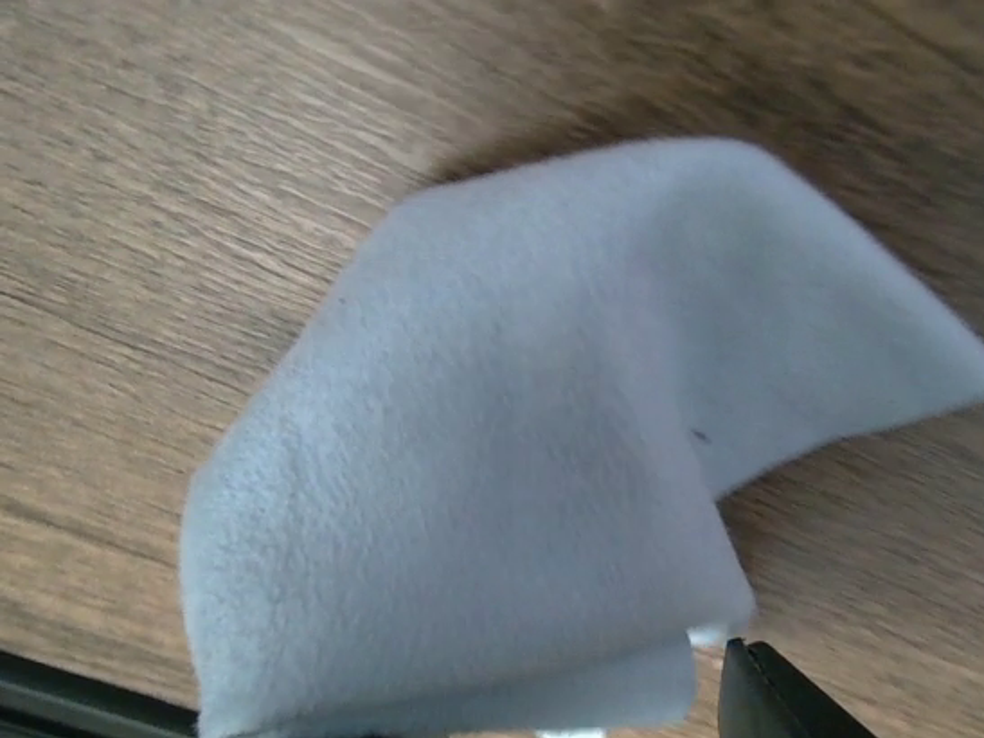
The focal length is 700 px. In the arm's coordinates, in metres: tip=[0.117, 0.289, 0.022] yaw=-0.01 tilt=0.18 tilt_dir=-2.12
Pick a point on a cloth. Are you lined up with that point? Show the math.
Cloth: pixel (454, 530)
Spot straight below the gripper: (591, 617)
Gap right in the image ≈ -0.011 m
Gap up in the image ≈ 0.037 m
Image right, in the arm's axes = (cos(yaw), sin(yaw)) = (cos(-0.01), sin(-0.01)) = (1.000, -0.010)
Image up, in the arm's axes = (-sin(yaw), cos(yaw)) = (0.010, 1.000)
Move = gap right × image right + gap up × image up = -0.011 × (1.000, -0.010) + 0.037 × (0.010, 1.000) = (-0.011, 0.037) m
Goal = tip + move = (0.117, 0.289) + (-0.011, 0.037) = (0.106, 0.326) m
Distance to move = √((-0.011)² + 0.037²) = 0.039 m
Lined up (within 0.02 m)? 0.039 ≥ 0.02, so no
